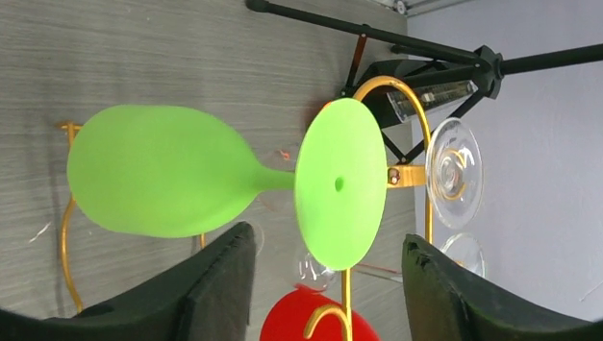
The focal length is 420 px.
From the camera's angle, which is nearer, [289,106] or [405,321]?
[289,106]

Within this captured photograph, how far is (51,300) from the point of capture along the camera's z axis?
407mm

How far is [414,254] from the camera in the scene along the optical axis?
0.121 metres

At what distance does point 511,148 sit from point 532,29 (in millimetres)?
222

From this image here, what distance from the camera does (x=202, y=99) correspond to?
52.5 centimetres

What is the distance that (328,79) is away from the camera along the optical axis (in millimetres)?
689

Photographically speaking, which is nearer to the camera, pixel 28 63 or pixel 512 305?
pixel 512 305

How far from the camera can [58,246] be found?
41.2cm

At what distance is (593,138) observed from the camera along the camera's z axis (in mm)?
666

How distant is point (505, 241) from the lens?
778mm

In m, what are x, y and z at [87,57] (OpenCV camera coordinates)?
(-0.212, -0.113, 0.435)

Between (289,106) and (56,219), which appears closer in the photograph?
(56,219)

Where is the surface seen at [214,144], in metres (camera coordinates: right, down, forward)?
(-0.044, -0.013, 0.220)

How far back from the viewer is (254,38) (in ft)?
1.911

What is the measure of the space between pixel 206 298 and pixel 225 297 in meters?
0.016

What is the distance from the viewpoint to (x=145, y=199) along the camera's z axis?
221 millimetres

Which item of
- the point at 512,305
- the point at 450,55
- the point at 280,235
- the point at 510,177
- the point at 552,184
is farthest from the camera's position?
the point at 510,177

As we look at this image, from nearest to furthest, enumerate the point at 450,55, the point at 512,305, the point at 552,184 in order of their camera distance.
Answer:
the point at 512,305 < the point at 450,55 < the point at 552,184

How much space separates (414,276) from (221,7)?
20.04 inches

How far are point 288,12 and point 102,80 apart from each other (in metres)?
0.248

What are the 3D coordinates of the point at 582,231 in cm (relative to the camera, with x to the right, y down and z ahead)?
(49.7, 10.8, 68.6)

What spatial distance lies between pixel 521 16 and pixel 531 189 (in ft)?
1.064
